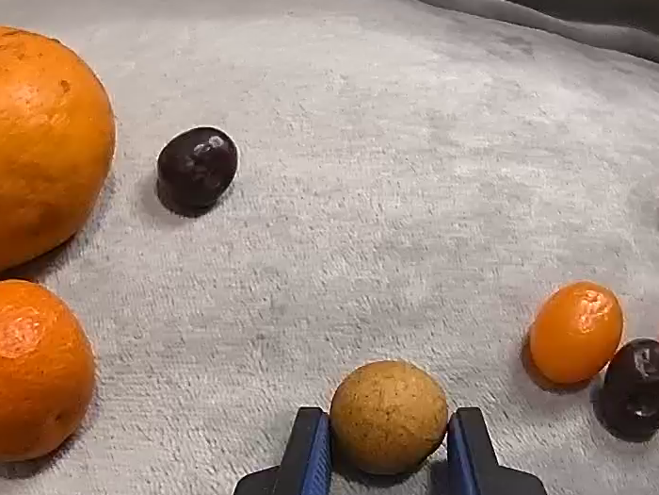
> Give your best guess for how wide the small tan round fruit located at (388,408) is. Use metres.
0.024 metres
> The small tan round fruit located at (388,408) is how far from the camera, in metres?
0.112 metres
